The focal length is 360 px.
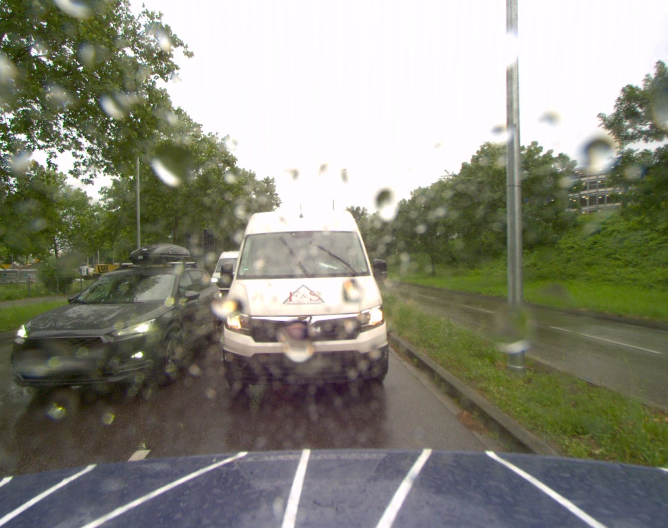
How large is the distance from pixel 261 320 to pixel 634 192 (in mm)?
15508

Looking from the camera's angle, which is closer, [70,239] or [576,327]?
[576,327]

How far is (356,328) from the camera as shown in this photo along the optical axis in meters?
3.85

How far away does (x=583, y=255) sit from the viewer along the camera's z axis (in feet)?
90.4

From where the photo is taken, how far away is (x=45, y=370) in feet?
12.5

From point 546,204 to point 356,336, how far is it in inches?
973

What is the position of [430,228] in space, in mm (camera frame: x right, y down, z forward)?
(9704, -3606, 38199)

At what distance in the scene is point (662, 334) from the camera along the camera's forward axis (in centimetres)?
1031

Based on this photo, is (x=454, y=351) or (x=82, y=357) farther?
(x=454, y=351)

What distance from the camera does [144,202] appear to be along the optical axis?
70.9 feet

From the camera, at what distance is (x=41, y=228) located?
41.3 ft

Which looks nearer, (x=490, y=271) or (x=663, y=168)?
(x=663, y=168)

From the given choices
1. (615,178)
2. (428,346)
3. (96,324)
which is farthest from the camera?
(615,178)

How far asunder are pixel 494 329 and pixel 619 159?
8.03m

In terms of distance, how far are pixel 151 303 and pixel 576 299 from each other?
655 inches

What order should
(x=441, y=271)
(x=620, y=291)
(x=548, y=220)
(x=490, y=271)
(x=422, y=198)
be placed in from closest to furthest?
(x=620, y=291), (x=548, y=220), (x=490, y=271), (x=422, y=198), (x=441, y=271)

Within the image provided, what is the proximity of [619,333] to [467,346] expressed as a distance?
872cm

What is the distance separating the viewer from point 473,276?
3501 cm

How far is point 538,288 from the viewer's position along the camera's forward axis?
21.2 meters

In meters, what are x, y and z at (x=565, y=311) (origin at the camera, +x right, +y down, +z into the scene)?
(8.56, 1.80, 14.11)

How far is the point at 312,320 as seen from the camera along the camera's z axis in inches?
152

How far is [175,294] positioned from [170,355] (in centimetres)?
112

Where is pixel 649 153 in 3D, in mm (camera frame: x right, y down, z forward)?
(9037, -3175, 11210)
